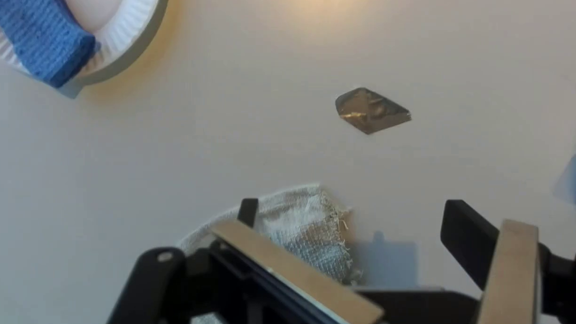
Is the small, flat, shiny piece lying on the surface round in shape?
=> No, the small, flat, shiny piece is angular, with a pointed end, rather than round.
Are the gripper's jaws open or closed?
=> The gripper's jaws are open, with a wide gap between them.
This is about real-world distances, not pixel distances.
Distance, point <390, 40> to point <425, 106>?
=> approximately 7.0 cm
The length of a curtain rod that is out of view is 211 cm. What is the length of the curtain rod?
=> The curtain rod is 211 cm long.
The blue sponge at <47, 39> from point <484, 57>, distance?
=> approximately 40.0 cm
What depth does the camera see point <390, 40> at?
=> approximately 32.0 cm
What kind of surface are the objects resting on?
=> The objects are resting on a plain, smooth, light-coloured surface.
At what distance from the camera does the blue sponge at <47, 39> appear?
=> approximately 31.7 cm
